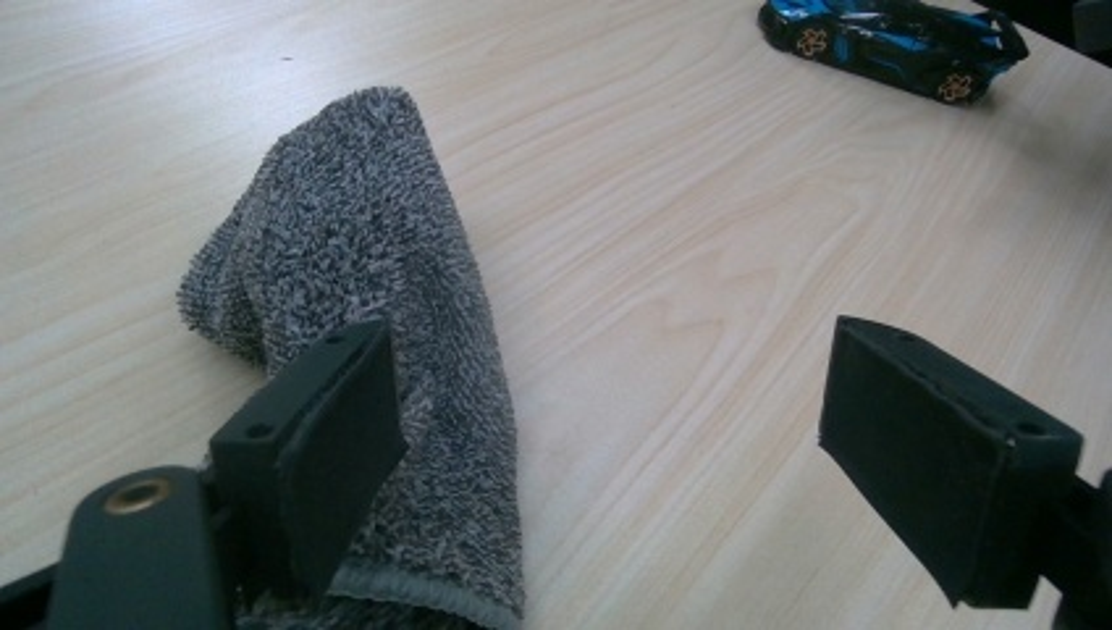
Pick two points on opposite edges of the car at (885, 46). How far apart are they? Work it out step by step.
Physical span ≈ 14.1 cm
Endpoints: (765, 30), (1014, 63)
Span in the image = √((1014 − 765)² + (63 − 30)²) = 251 px
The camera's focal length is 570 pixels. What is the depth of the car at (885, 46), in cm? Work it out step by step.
Depth = focal length × physical span ÷ span in the image = 570 × 14.1 ÷ 251 = 32.0 cm
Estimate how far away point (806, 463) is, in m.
0.191
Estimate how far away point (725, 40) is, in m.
0.348
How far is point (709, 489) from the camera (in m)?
0.180
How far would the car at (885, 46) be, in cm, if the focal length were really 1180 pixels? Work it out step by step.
Depth = focal length × physical span ÷ span in the image = 1180 × 14.1 ÷ 251 = 66.3 cm
